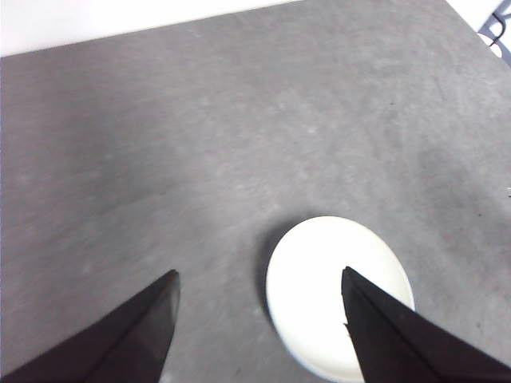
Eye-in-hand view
Input: Find the gripper displacement, left-right and up-down in the camera view, that aligns it with the white plate @ x=323, y=292. I need it in cm.
Output: 8.0 centimetres to the right, 21.8 centimetres down.
Input: Please estimate how far the white plate @ x=323, y=292 lies ahead of the gripper tips along its pointing axis. I need it in cm.
Output: 29.3 centimetres.
